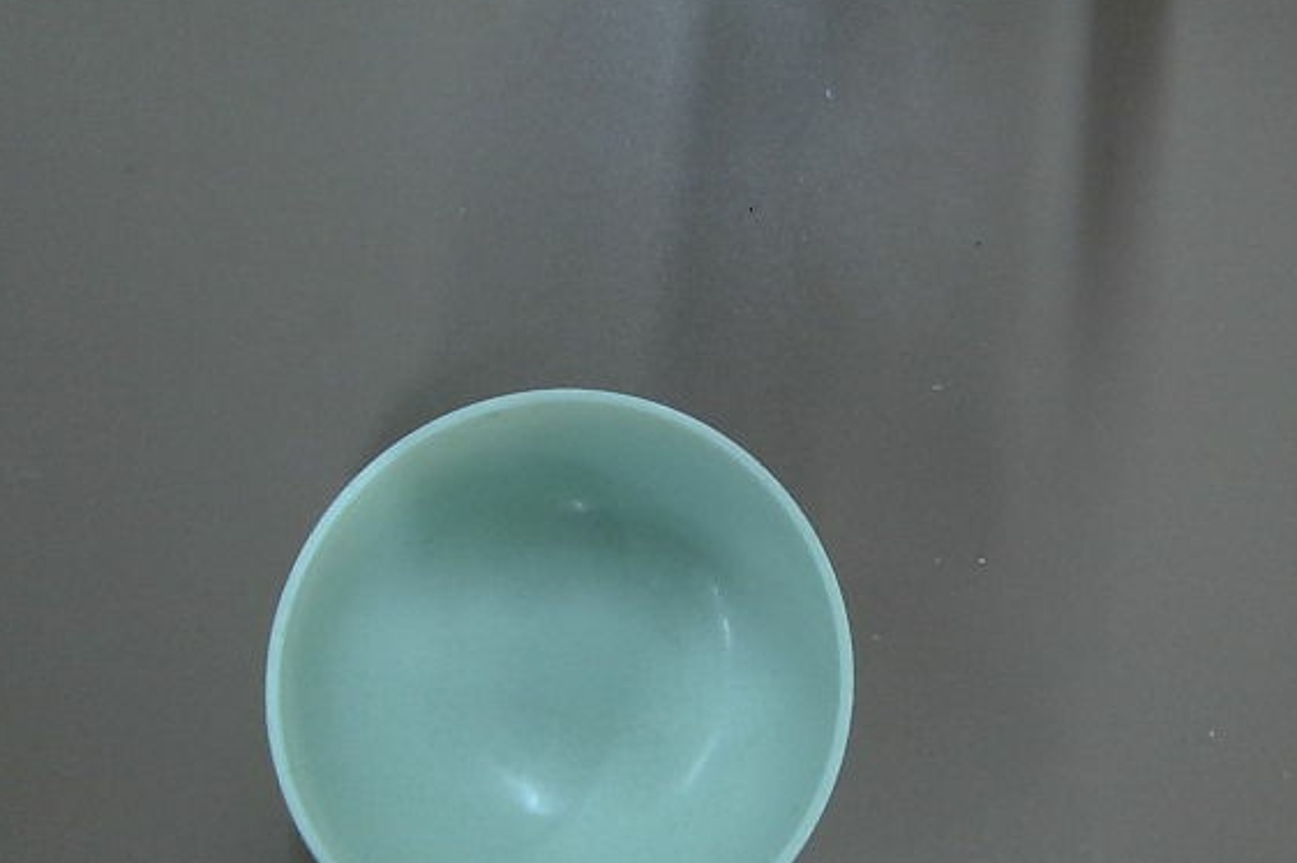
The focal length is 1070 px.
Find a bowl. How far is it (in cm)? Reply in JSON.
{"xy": [561, 644], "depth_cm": 29.8}
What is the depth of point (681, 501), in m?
0.28
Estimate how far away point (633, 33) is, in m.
0.33
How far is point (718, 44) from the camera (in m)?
0.33
